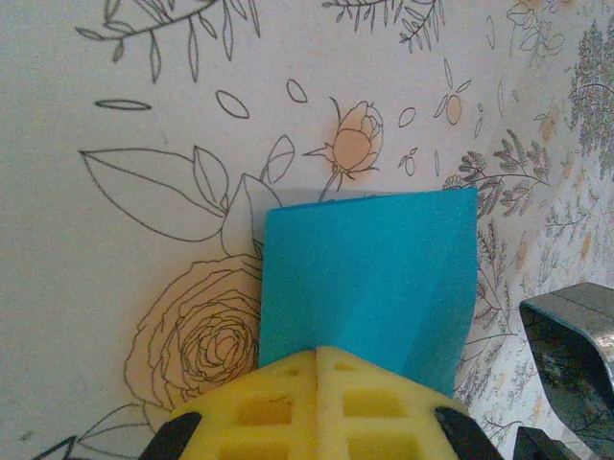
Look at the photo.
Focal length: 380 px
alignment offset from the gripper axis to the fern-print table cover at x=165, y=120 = 3cm to the left, 6cm up.
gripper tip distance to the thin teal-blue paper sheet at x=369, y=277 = 3cm.
